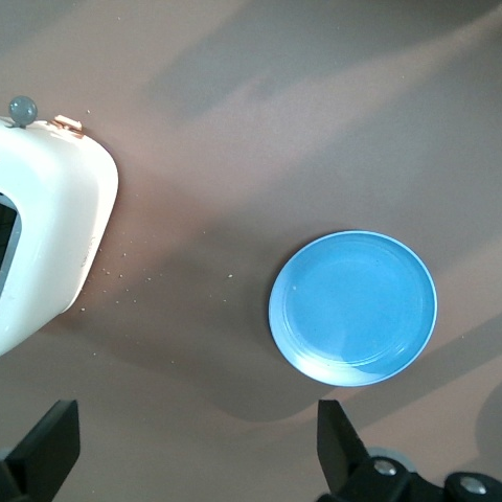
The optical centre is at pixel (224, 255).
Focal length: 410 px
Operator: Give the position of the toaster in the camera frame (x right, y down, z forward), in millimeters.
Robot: (-151, -38, 338)
